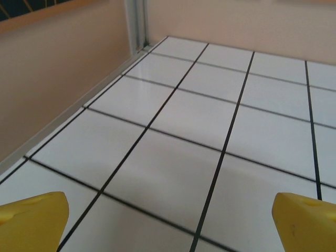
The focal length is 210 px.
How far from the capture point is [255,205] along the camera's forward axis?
19.5 cm

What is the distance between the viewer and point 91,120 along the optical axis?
28.1 centimetres

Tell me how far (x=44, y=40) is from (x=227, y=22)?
0.339 meters

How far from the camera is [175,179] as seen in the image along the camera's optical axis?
0.216 meters

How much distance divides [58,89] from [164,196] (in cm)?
25.0

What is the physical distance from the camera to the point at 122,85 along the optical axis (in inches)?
13.46

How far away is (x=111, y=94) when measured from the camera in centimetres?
32.4

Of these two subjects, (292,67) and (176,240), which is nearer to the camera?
(176,240)

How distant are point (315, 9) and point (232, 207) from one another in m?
0.379

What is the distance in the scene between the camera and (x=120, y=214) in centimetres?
18.8

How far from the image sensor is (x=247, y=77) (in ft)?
1.193

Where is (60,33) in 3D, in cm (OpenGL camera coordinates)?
(-16.1, 14.2, -31.3)

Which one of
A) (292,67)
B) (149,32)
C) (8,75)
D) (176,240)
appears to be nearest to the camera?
(176,240)

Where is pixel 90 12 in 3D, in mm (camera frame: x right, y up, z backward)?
(-132, 199, -359)

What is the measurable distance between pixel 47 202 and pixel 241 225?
162 mm

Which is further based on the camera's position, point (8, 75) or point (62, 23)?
point (62, 23)

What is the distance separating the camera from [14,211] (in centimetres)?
7.2
